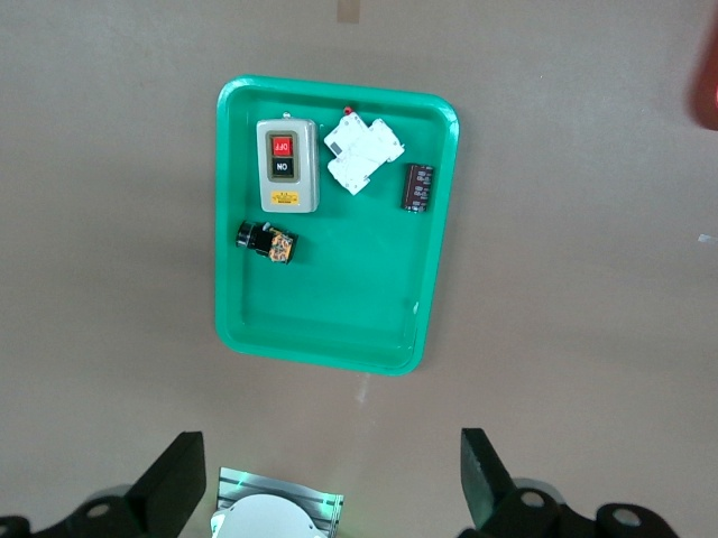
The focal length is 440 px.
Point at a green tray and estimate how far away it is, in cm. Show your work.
Location: (337, 302)
Edge pixels: (309, 364), (342, 85)
Size in the image = sqrt((342 - 309)**2 + (364 - 85)**2) = 281 px
Physical size ~ 33.2 cm
Depth = focal length * physical size / size in the image = 440 * 33.2 / 281 = 52.0 cm
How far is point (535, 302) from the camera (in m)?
0.531
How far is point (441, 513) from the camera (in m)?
0.649
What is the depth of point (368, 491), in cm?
65.0
